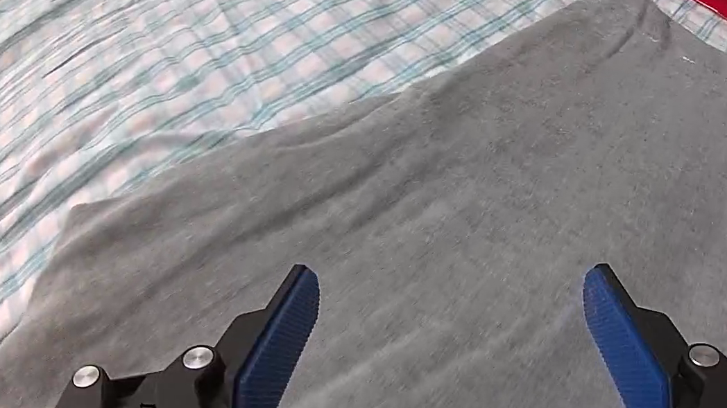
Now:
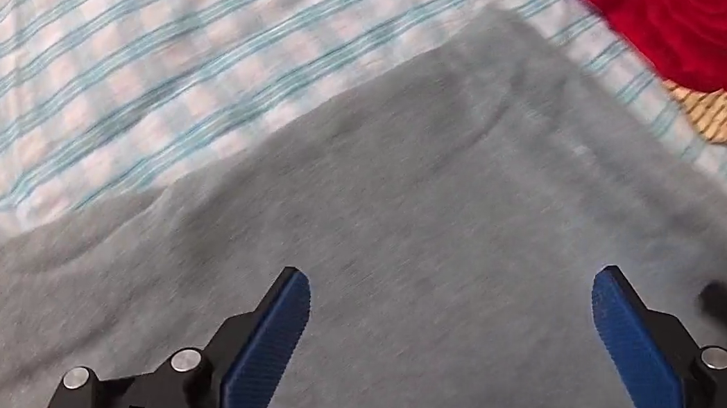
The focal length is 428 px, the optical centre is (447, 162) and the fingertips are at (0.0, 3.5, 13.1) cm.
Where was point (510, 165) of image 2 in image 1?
[639, 68]
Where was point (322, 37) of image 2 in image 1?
[483, 13]
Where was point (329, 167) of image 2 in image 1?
[517, 71]
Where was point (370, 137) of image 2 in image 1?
[540, 55]
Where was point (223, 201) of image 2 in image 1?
[452, 89]
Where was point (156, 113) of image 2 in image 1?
[377, 61]
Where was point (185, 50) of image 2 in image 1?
[387, 25]
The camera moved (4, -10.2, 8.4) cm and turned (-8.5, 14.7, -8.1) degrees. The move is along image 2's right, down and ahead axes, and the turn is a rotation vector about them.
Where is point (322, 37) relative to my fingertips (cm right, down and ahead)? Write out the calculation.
Match in image 1: (483, 13)
Lens distortion: small
Without the rotation = (483, 13) rotated by (8.5, -14.7, 8.1) degrees = (398, -65)
Disparity in y = -65 - 37 = -102 px
Pixels from centre = -65 - 162 = -227 px
Depth = (focal length * move down - pixels from centre * move ahead) / disparity = (428 * (-10.2) - (-227) * 8.4) / (-102) = (-4365.6 - (-1906.8)) / (-102) = -2458.8 / (-102) = 24.1 cm
Right of the camera: about -7.5 cm
Down from the camera: about -7.5 cm
From the fingertips = (right, down, depth) - fingertips = (-7.5, -7.5, 24.1) - (0.0, 3.5, 13.1) = (-7.5, -11.0, 11.0) cm
Between the fingers? no
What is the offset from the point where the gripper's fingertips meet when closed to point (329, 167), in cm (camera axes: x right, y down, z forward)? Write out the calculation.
Match in image 1: (517, 71)
Lens distortion: small
Without the rotation = (517, 71) rotated by (8.5, -14.7, 8.1) degrees = (424, 7)
Disparity in y = 7 - 167 = -160 px
Pixels from centre = 7 - 162 = -155 px
Depth = (focal length * move down - pixels from centre * move ahead) / disparity = (428 * (-10.2) - (-155) * 8.4) / (-160) = (-4365.6 - (-1302)) / (-160) = -3063.6 / (-160) = 19.1 cm
Right of the camera: about -5.5 cm
Down from the camera: about 0.2 cm
From the fingertips = (right, down, depth) - fingertips = (-5.5, 0.2, 19.1) - (0.0, 3.5, 13.1) = (-5.5, -3.3, 6.0) cm
Between the fingers? no
